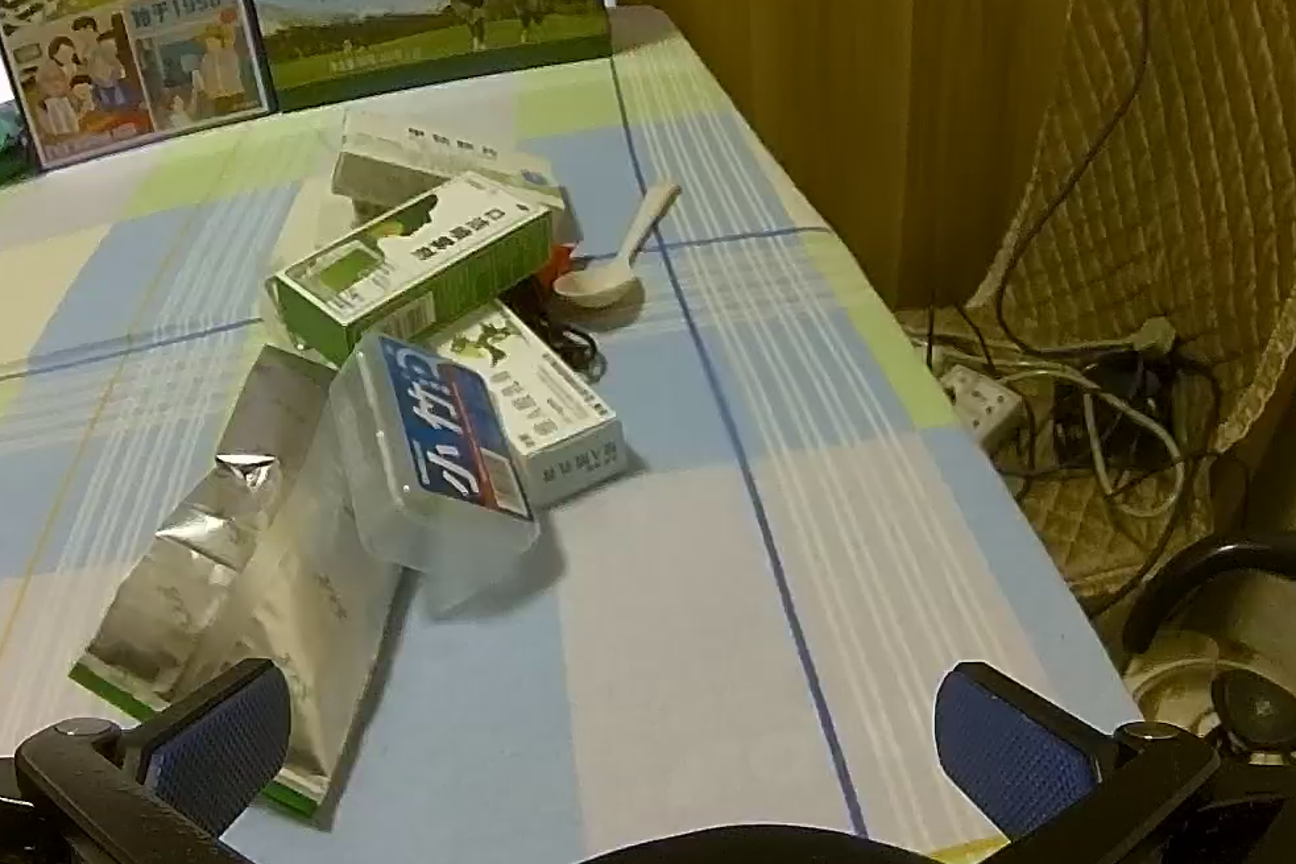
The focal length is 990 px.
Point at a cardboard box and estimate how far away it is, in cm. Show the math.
Pixel: (451, 248)
Edges: (289, 330), (540, 204)
Size in pixels = sqrt((540 - 289)^2 + (330 - 204)^2) = 281 px
True size ≈ 12.7 cm
Depth = focal length * true size / size in pixels = 990 * 12.7 / 281 = 44.7 cm
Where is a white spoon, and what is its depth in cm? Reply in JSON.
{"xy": [604, 278], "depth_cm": 48.3}
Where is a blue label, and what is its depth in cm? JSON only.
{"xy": [443, 404], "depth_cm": 34.1}
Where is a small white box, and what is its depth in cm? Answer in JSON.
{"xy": [560, 428], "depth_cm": 36.5}
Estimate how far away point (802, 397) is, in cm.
40.9
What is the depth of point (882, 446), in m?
0.380
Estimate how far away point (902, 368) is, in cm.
41.8
